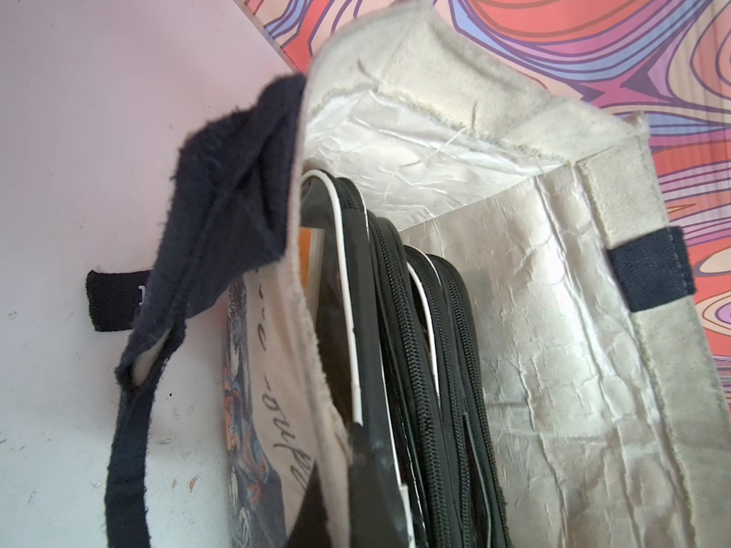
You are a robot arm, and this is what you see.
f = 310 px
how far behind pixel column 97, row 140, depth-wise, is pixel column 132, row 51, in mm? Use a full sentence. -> Pixel column 132, row 51 is more remote from the camera than pixel column 97, row 140 by 31 millimeters.
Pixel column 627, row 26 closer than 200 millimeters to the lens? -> No
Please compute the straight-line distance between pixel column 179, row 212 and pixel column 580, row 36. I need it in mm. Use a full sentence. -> The distance separating pixel column 179, row 212 and pixel column 580, row 36 is roughly 450 millimeters.
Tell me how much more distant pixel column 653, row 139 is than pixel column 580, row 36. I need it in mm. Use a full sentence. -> In this image, pixel column 653, row 139 is behind pixel column 580, row 36 by roughly 71 millimeters.
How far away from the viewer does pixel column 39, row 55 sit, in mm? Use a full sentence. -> Looking through the camera, pixel column 39, row 55 is about 188 millimeters away.
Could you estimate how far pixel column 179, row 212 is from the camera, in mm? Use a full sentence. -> Judging by eye, pixel column 179, row 212 is 65 millimeters from the camera.
